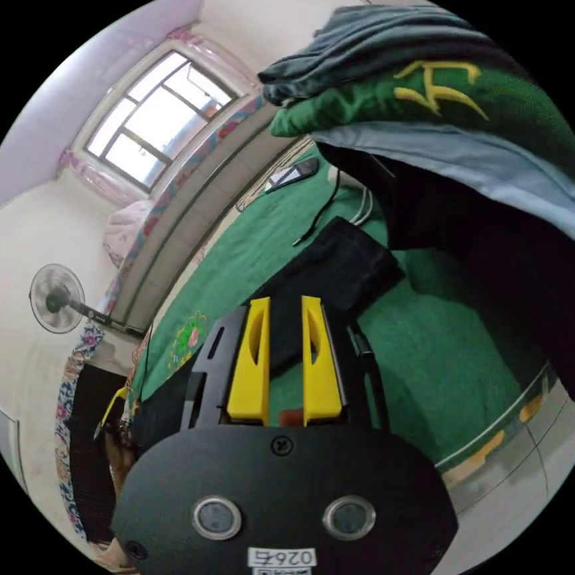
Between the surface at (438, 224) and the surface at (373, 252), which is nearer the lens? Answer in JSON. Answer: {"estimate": "surface at (438, 224)"}
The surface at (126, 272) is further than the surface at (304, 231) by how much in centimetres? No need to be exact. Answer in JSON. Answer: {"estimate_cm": 77}
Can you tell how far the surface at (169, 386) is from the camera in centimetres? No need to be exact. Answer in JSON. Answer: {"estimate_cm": 44}
